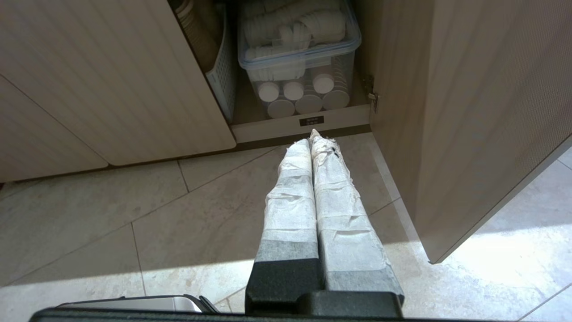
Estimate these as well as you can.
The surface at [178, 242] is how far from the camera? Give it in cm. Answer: 78.9
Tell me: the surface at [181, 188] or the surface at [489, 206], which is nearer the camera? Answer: surface at [489, 206]
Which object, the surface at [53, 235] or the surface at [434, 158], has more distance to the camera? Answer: surface at [53, 235]
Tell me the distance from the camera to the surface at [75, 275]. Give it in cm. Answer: 77.7
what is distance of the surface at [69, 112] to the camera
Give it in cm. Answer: 70.8
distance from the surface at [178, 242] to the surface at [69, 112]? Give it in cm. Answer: 42.7
